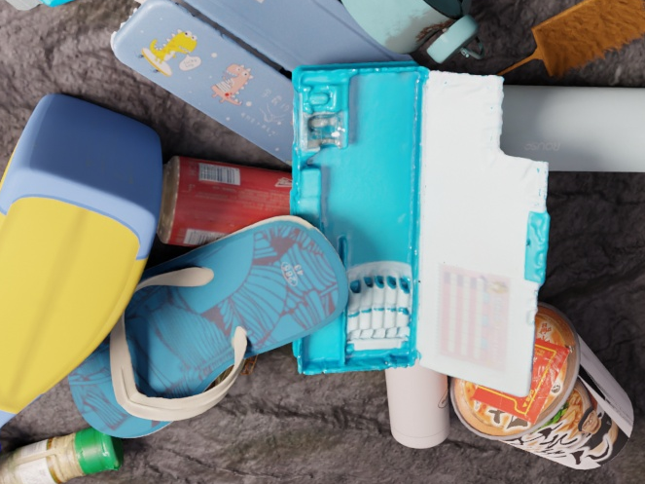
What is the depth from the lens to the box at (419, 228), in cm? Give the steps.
Edge pixels: (413, 64), (413, 366)
Actual size parallel to the image plane: about 21.3 cm
Size in pixels = 366 - 64 = 302 px
Focal length: about 890 px
Depth = focal length * actual size / size in pixels = 890 * 21.3 / 302 = 62.8 cm
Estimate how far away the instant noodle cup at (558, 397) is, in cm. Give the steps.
Edge pixels: (535, 314), (632, 430)
Actual size parallel to the image plane: about 13.0 cm
Size in pixels = sqrt((632 - 535)^2 + (430 - 314)^2) = 151 px
Depth = focal length * actual size / size in pixels = 890 * 13.0 / 151 = 76.6 cm
